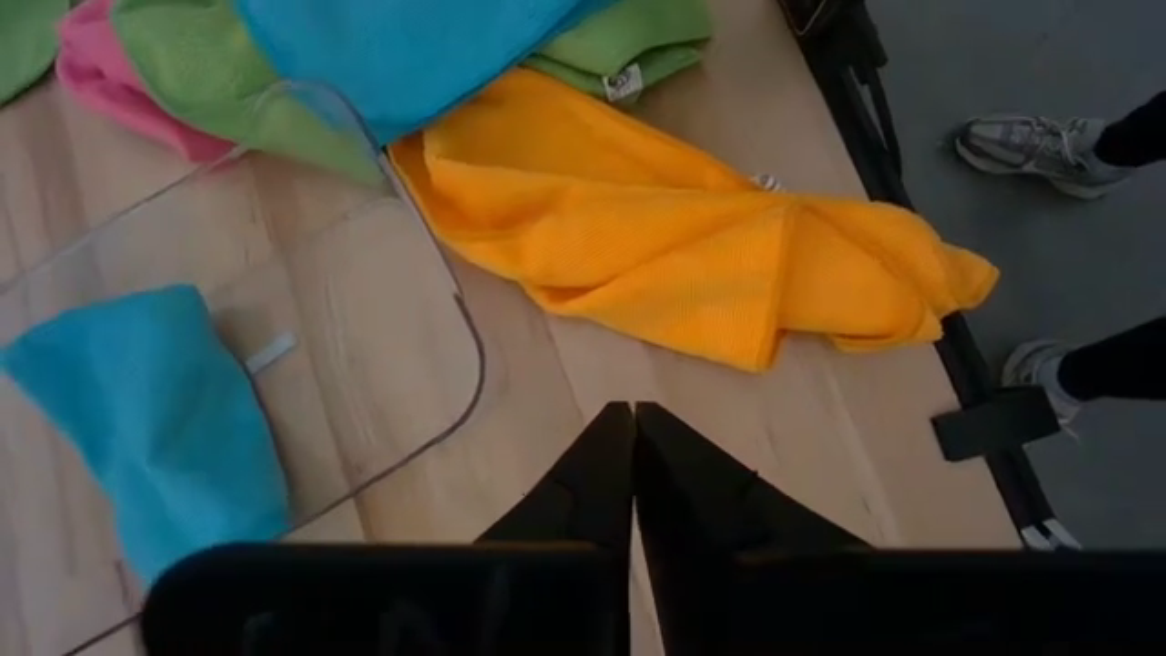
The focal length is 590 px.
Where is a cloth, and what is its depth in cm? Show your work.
Pixel: (585, 206)
Endpoints: (405, 140), (935, 338)
Apparent span = sqrt((935 - 405)^2 + (338 - 140)^2) = 566 px
True span: about 29.2 cm
Distance from the camera = focal length * true span / apparent span = 590 * 29.2 / 566 = 30.4 cm
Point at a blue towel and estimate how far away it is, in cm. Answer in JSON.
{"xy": [407, 53], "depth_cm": 31.5}
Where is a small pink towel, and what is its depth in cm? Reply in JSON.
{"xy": [99, 79], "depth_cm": 34.0}
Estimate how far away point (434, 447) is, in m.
0.332
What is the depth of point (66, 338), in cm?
29.5
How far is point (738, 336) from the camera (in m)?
0.297
